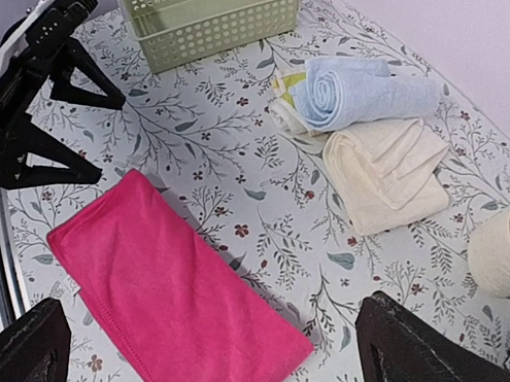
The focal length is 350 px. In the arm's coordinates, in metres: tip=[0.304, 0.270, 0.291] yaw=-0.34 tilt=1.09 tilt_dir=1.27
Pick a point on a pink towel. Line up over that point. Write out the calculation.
Pink towel: at (178, 312)
Where the gripper would land: (236, 353)
Error right in the picture ≈ -0.058 m
Error up in the picture ≈ 0.044 m
Picture right, in the arm's axes = (cos(yaw), sin(yaw)) = (cos(-0.34), sin(-0.34)) = (0.943, -0.333)
Picture up, in the arm's axes = (-sin(yaw), cos(yaw)) = (0.333, 0.943)
Move = error right × picture right + error up × picture up = -0.058 × (0.943, -0.333) + 0.044 × (0.333, 0.943) = (-0.040, 0.061) m
Goal = tip + move = (0.304, 0.270) + (-0.040, 0.061) = (0.264, 0.331) m
Length of the move = √((-0.040)² + 0.061²) = 0.073 m
Lined up before the move (within 0.02 m)? 0.073 ≥ 0.02, so no
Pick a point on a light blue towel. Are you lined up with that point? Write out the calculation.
Light blue towel: at (338, 96)
Where the gripper would land: (236, 353)
Error right in the picture ≈ 0.128 m
Error up in the picture ≈ 0.240 m
Picture right, in the arm's axes = (cos(yaw), sin(yaw)) = (cos(-0.34), sin(-0.34)) = (0.943, -0.333)
Picture up, in the arm's axes = (-sin(yaw), cos(yaw)) = (0.333, 0.943)
Move = error right × picture right + error up × picture up = 0.128 × (0.943, -0.333) + 0.240 × (0.333, 0.943) = (0.201, 0.184) m
Goal = tip + move = (0.304, 0.270) + (0.201, 0.184) = (0.505, 0.454) m
Length of the move = √(0.201² + 0.184²) = 0.273 m
Lined up (within 0.02 m)? 0.273 ≥ 0.02, so no
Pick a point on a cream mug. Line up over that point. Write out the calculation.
Cream mug: at (503, 244)
Where the gripper would land: (236, 353)
Error right in the picture ≈ 0.285 m
Error up in the picture ≈ 0.052 m
Picture right, in the arm's axes = (cos(yaw), sin(yaw)) = (cos(-0.34), sin(-0.34)) = (0.943, -0.333)
Picture up, in the arm's axes = (-sin(yaw), cos(yaw)) = (0.333, 0.943)
Move = error right × picture right + error up × picture up = 0.285 × (0.943, -0.333) + 0.052 × (0.333, 0.943) = (0.286, -0.046) m
Goal = tip + move = (0.304, 0.270) + (0.286, -0.046) = (0.590, 0.224) m
Length of the move = √(0.286² + (-0.046)²) = 0.290 m
Lined up before the move (within 0.02 m)? 0.290 ≥ 0.02, so no
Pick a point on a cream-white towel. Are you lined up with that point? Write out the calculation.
Cream-white towel: at (382, 162)
Where the gripper would land: (236, 353)
Error right in the picture ≈ 0.190 m
Error up in the picture ≈ 0.195 m
Picture right, in the arm's axes = (cos(yaw), sin(yaw)) = (cos(-0.34), sin(-0.34)) = (0.943, -0.333)
Picture up, in the arm's axes = (-sin(yaw), cos(yaw)) = (0.333, 0.943)
Move = error right × picture right + error up × picture up = 0.190 × (0.943, -0.333) + 0.195 × (0.333, 0.943) = (0.244, 0.121) m
Goal = tip + move = (0.304, 0.270) + (0.244, 0.121) = (0.548, 0.391) m
Length of the move = √(0.244² + 0.121²) = 0.272 m
Lined up (within 0.02 m)? 0.272 ≥ 0.02, so no
